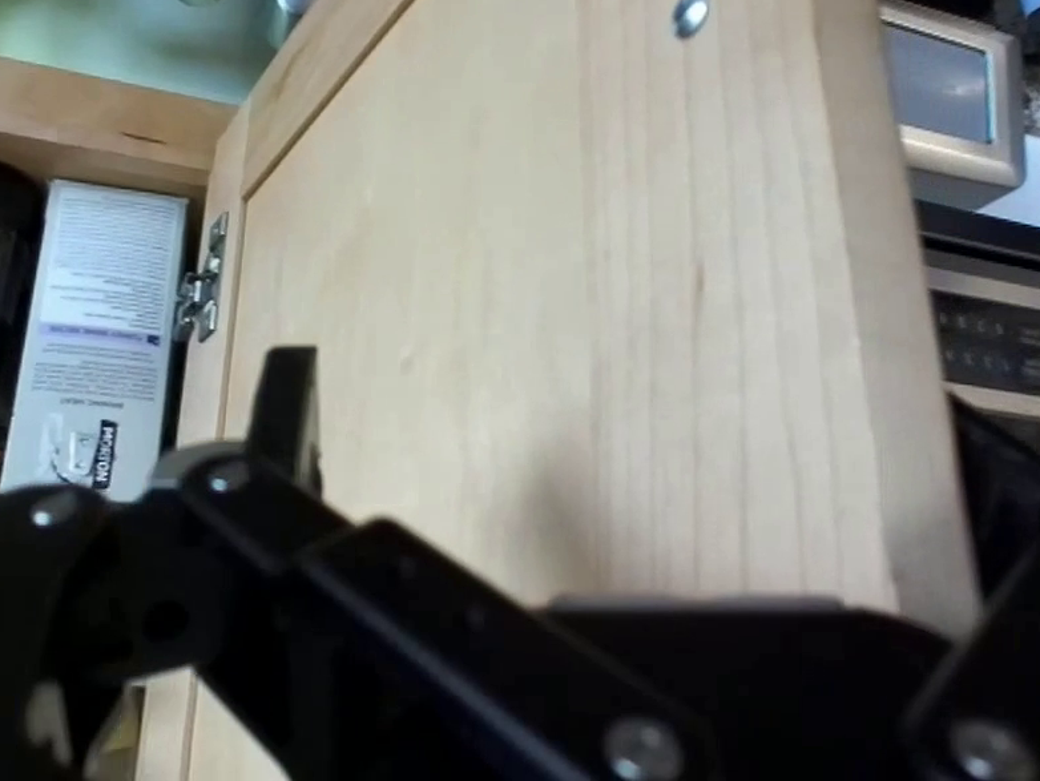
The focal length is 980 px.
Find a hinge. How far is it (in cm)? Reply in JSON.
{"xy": [200, 286], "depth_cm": 46.6}
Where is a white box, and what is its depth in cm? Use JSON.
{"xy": [105, 293], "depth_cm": 50.9}
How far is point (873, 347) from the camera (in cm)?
12.0
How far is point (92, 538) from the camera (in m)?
0.103
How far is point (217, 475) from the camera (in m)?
0.114
